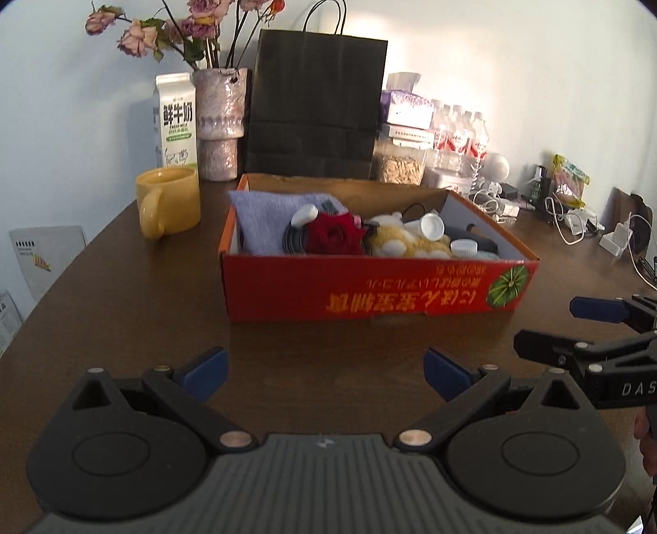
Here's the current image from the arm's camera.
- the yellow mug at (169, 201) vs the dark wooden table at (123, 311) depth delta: 10 centimeters
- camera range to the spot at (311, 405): 20 centimeters
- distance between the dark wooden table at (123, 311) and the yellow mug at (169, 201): 17 centimeters
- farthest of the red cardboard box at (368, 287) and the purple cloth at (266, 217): the purple cloth
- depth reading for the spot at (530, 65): 56 centimeters
